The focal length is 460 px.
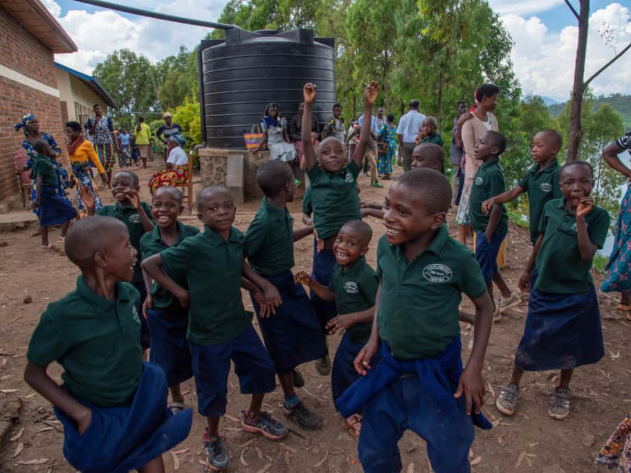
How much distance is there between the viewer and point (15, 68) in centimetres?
1101

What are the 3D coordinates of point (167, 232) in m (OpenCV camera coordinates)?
(-0.94, -0.03, 2.96)

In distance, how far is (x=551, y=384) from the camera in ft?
11.0

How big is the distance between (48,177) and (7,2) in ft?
18.2

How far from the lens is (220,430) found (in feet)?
9.80

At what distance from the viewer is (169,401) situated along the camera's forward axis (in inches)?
131

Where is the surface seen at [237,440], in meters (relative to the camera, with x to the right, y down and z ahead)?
(-0.48, 1.27, 2.88)

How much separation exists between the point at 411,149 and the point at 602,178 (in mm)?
35925

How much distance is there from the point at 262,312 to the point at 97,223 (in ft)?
3.96

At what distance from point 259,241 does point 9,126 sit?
32.1 feet

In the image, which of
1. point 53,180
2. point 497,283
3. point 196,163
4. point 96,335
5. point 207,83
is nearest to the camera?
point 96,335

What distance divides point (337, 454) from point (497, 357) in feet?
5.75

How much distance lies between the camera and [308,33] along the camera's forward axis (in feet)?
30.7

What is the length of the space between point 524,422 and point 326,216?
199 cm

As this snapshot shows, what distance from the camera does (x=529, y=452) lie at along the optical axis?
2.68 m

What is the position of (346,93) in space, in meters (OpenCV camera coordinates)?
(1.74, -8.10, 25.83)

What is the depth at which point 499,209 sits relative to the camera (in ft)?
12.7

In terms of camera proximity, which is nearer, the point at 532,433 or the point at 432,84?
the point at 532,433

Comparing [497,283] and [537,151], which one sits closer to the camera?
[537,151]

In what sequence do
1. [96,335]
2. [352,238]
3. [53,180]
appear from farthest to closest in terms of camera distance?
[53,180] → [352,238] → [96,335]

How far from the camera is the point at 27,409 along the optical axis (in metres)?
3.18

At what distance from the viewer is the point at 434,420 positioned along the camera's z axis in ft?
6.05

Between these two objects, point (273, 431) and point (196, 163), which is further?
point (196, 163)
